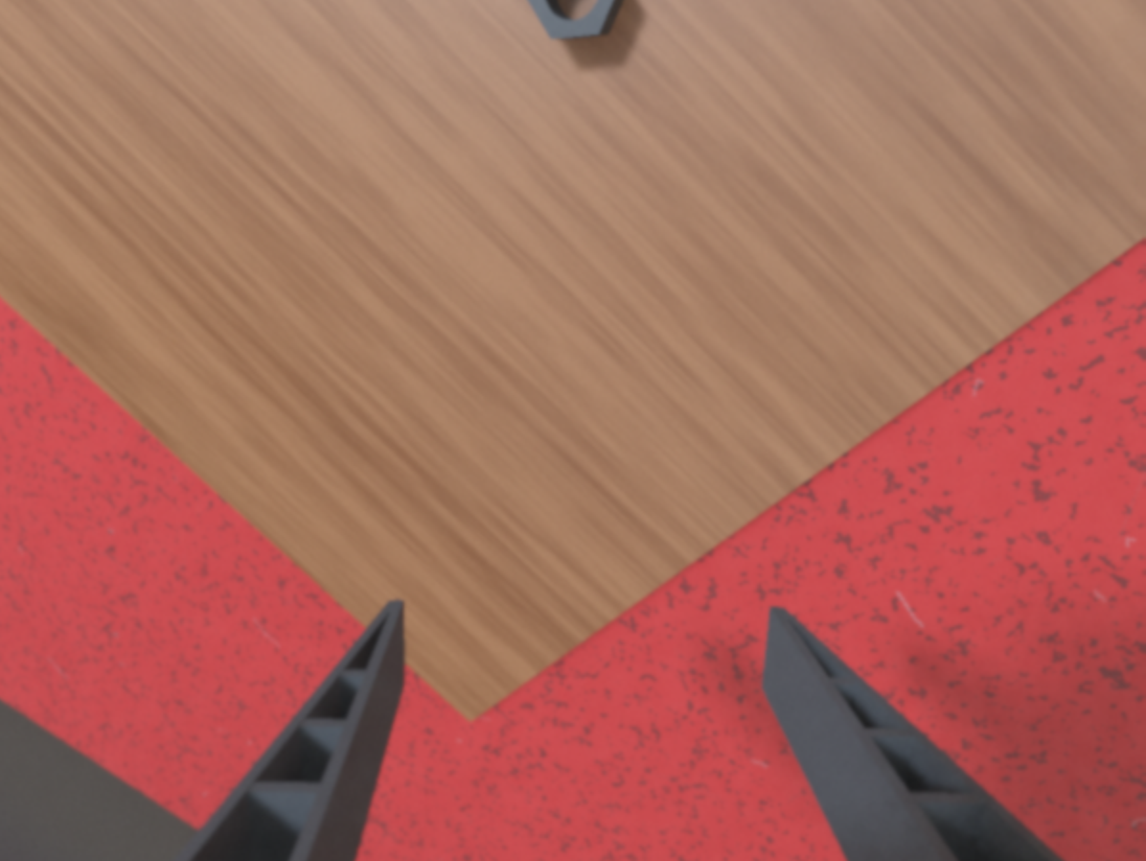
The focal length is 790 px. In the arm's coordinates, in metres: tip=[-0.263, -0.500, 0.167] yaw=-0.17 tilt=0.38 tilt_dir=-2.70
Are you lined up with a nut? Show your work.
Nut: at (556, 16)
Where the gripper would land: (678, 413)
Gap right in the image ~ -0.035 m
Gap up in the image ~ 0.096 m
Image right, in the arm's axes = (cos(yaw), sin(yaw)) = (cos(-0.17), sin(-0.17)) = (0.986, -0.169)
Image up, in the arm's axes = (-sin(yaw), cos(yaw)) = (0.169, 0.986)
Move = gap right * image right + gap up * image up = -0.035 * (0.986, -0.169) + 0.096 * (0.169, 0.986) = (-0.018, 0.101) m
New position = tip + move = (-0.263, -0.500) + (-0.018, 0.101) = (-0.281, -0.399) m
Distance to move = sqrt((-0.018)**2 + 0.101**2) = 0.103 m
Lined up (within 0.02 m)? 0.103 >= 0.02, so no
